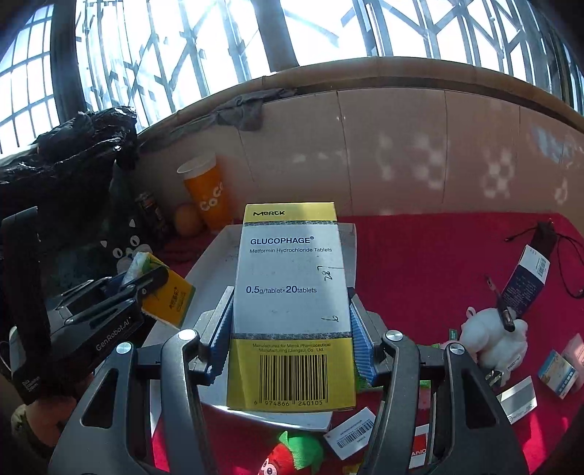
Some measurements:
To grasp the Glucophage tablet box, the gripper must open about 5 cm.
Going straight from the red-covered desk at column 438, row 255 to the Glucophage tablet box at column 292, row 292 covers 32 cm.
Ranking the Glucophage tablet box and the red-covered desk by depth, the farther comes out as the red-covered desk.
